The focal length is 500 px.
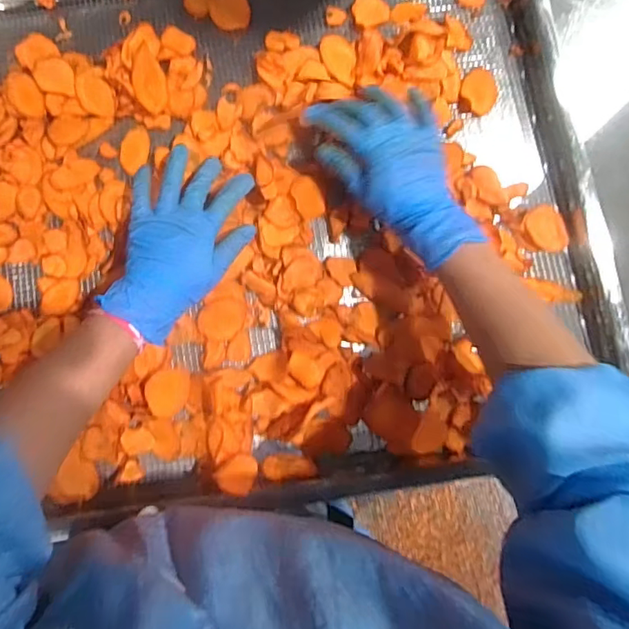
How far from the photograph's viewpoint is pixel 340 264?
1.804 ft

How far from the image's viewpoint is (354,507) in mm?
1315

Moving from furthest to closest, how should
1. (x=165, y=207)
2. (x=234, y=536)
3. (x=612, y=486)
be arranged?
(x=165, y=207) > (x=234, y=536) > (x=612, y=486)

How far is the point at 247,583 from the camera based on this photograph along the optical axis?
1.162 ft

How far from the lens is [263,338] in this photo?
1.798 ft

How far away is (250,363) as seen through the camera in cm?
54.8

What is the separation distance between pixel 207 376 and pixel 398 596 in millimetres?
266

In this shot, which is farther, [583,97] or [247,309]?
[583,97]

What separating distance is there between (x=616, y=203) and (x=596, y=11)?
1.583 m

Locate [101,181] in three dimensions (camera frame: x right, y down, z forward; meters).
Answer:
(-0.242, -0.151, 0.522)

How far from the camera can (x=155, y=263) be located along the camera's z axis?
0.442 meters

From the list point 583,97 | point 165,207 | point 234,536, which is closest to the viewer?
point 234,536

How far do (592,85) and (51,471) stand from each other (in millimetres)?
698

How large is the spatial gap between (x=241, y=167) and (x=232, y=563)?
36.1 cm

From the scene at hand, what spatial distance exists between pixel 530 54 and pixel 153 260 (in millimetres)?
490

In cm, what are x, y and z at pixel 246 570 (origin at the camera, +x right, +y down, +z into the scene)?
(-4.8, 15.7, 36.4)

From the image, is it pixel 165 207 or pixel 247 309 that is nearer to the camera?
pixel 165 207

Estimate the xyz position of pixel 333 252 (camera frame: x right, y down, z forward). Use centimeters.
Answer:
(1.7, -7.4, 55.6)

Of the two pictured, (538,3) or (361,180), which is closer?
(361,180)

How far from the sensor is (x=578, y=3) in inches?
23.66

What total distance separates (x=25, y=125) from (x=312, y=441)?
0.461 meters

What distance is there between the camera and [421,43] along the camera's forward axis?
0.525m

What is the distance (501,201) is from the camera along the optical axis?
561 millimetres
